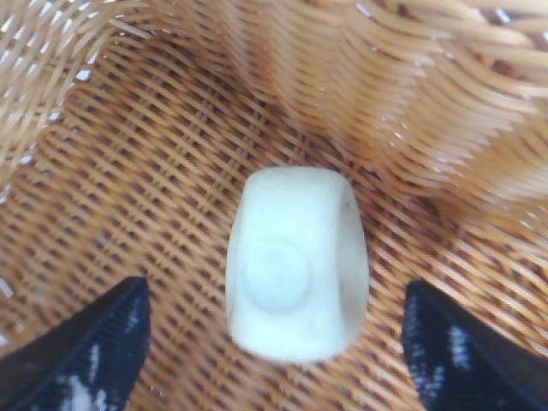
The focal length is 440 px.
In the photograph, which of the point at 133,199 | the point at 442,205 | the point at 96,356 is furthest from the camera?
the point at 133,199

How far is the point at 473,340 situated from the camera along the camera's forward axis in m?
0.088

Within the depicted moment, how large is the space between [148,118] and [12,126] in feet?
0.186

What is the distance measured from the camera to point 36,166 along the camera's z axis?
0.186 meters

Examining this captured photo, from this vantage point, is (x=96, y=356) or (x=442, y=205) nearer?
(x=96, y=356)

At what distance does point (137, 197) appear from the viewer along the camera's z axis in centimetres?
17.9

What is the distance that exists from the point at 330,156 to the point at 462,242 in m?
0.056

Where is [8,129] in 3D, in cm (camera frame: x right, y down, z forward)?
(-11.1, -2.7, 18.4)

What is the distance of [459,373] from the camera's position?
0.299 feet

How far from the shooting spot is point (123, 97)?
0.186 m

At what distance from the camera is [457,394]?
9.1 cm

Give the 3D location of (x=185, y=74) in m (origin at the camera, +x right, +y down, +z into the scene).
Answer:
(-0.038, -0.051, 0.184)

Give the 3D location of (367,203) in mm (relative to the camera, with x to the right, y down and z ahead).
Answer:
(34, 3, 162)

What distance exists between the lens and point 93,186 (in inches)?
7.18

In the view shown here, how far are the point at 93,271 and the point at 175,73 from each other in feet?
0.288

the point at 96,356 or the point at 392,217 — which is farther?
the point at 392,217

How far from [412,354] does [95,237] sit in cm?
12.8

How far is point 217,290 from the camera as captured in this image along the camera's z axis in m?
0.168

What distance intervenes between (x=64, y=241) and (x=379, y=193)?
127 millimetres

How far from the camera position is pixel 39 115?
0.189 m

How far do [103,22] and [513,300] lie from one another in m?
0.191

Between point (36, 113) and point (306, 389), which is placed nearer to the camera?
point (306, 389)

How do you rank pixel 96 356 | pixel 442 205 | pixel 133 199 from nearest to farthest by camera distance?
pixel 96 356 < pixel 442 205 < pixel 133 199
